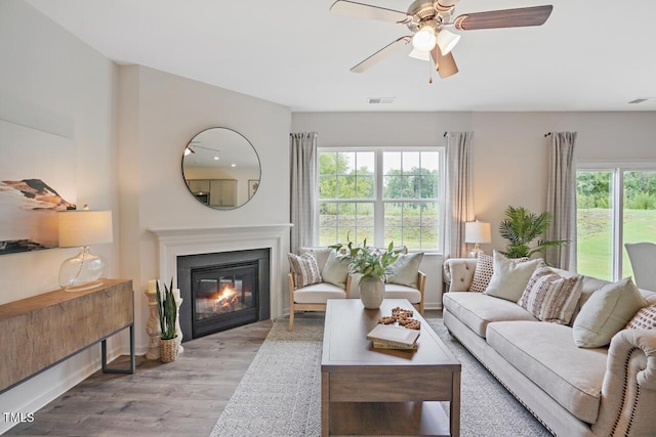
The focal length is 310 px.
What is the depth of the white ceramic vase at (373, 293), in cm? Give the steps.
Edges: (371, 276), (371, 310)
Real span ≈ 28.7 cm
Span in pixels = 310 − 276 = 34 px
Depth = focal length × real span / span in pixels = 310 × 28.7 / 34 = 261.7 cm
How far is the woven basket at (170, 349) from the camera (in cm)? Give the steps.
Edges: (169, 339), (168, 363)
Real span ≈ 21.3 cm
Span in pixels = √((169 − 168)² + (363 − 339)²) = 24 px
Depth = focal length × real span / span in pixels = 310 × 21.3 / 24 = 275.1 cm
